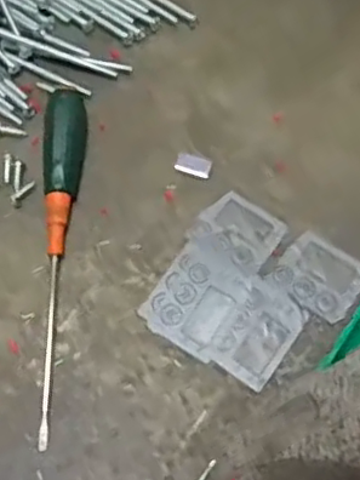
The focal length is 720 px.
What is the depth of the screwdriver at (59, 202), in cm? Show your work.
Opposite edges: (53, 92), (46, 450)
Real size across the view ≈ 14.5 cm
Size in the image = √((53 − 46)² + (450 − 92)²) = 358 px
Depth = focal length × real size ÷ size in the image = 720 × 14.5 ÷ 358 = 29.2 cm
